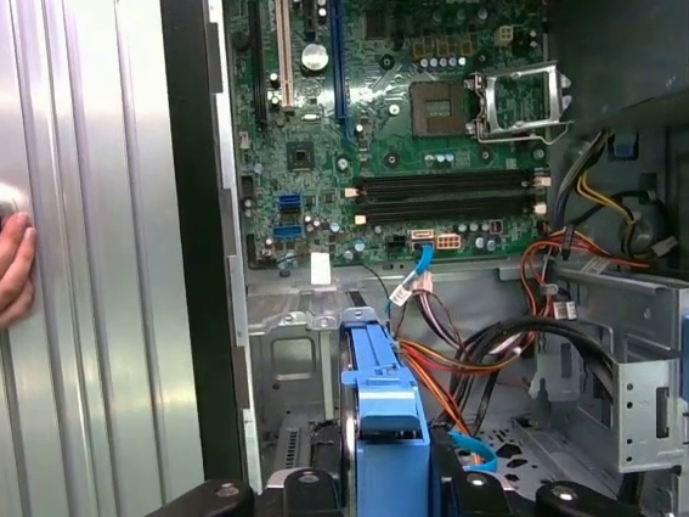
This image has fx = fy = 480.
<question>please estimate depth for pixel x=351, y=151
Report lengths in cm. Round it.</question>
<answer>About 38 cm.</answer>
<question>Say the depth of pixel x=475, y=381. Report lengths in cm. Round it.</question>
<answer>Close to 40 cm.</answer>
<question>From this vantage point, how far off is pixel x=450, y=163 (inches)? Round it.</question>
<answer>Close to 15 in.</answer>
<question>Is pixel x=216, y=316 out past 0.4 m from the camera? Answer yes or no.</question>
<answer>no</answer>
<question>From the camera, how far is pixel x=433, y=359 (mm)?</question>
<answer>Around 336 mm.</answer>
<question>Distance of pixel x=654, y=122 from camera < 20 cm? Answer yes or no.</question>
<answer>no</answer>
